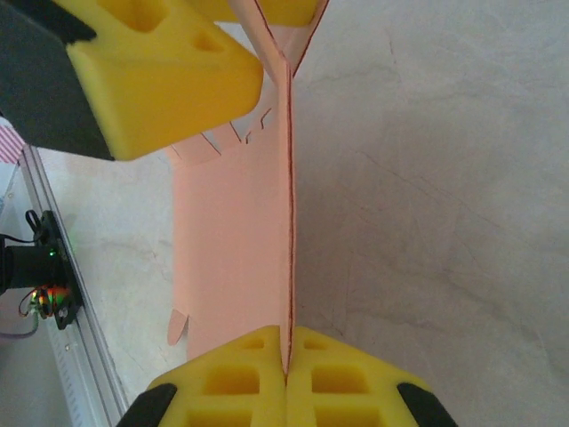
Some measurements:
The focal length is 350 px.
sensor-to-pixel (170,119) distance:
7.8 cm.
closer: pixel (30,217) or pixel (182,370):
Pixel (182,370).
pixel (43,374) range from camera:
55.1 cm.
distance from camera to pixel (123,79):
6.4 cm.
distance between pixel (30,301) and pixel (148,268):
32.6 cm.
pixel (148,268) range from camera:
39.4 cm.
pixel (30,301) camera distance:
56.9 cm.
